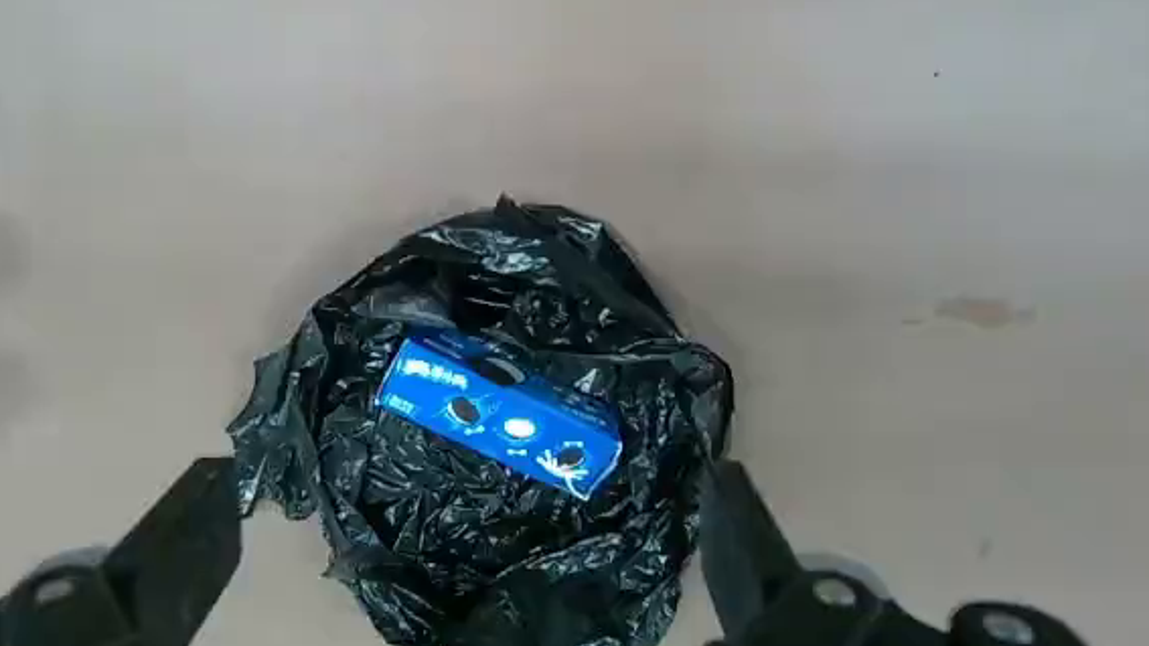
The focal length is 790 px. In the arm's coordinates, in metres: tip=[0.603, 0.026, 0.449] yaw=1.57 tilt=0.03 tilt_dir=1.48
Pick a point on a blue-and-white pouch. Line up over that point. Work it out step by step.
Blue-and-white pouch: at (501, 414)
Where the gripper would land: (496, 217)
Offset right in the image ≈ 0.002 m
Offset up in the image ≈ -0.141 m
Image right, in the arm's axes = (cos(yaw), sin(yaw)) = (cos(1.57), sin(1.57)) = (0.001, 1.000)
Image up, in the arm's axes = (-sin(yaw), cos(yaw)) = (-1.000, 0.001)
Move = offset right × image right + offset up × image up = 0.002 × (0.001, 1.000) + (-0.141) × (-1.000, 0.001) = (0.141, 0.002) m
Target = tip + move = (0.603, 0.026) + (0.141, 0.002) = (0.744, 0.028) m
Length of the move = √(0.141² + 0.002²) = 0.141 m
Lined up before moving (within 0.02 m)? 0.141 ≥ 0.02, so no
